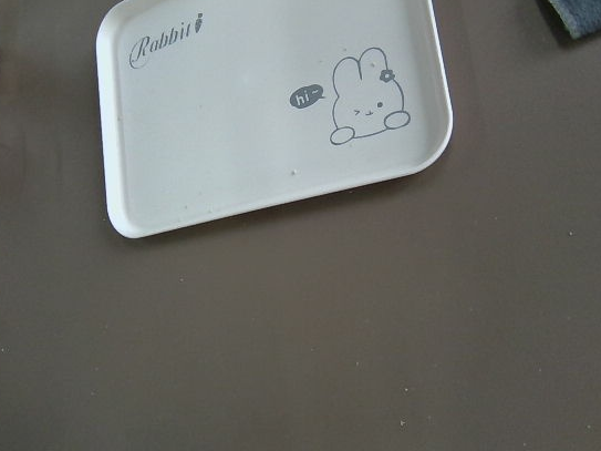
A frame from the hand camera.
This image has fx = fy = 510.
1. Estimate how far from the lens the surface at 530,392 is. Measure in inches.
Somewhere near 12.0 inches.
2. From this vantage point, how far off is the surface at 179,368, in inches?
16.8 inches, roughly.
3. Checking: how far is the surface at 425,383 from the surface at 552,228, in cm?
Around 12.5 centimetres.
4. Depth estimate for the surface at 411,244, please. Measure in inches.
Approximately 13.5 inches.
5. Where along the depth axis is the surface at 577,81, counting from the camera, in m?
Roughly 0.303 metres from the viewpoint.
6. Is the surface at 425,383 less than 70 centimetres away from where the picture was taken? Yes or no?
Yes.
